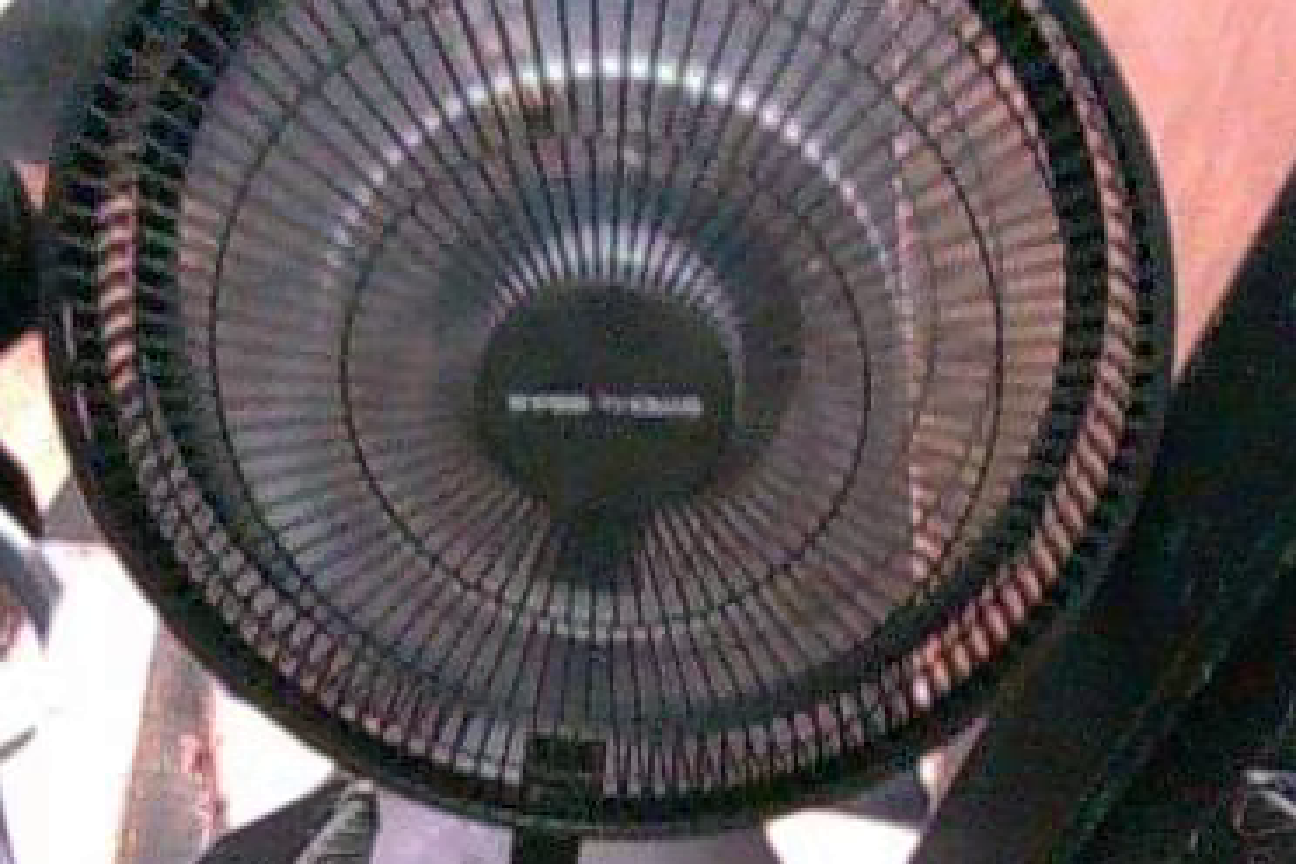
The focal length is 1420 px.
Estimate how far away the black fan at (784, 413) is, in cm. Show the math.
True size ≈ 33.2 cm
Endpoints: (184, 636), (1164, 272)
Apparent size = √((1164 - 184)² + (636 - 272)²) = 1045 px
Depth = focal length · true size / apparent size = 1420 · 33.2 / 1045 = 45.1 cm
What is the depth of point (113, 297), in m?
0.423
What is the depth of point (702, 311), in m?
0.430
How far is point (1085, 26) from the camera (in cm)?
38.9
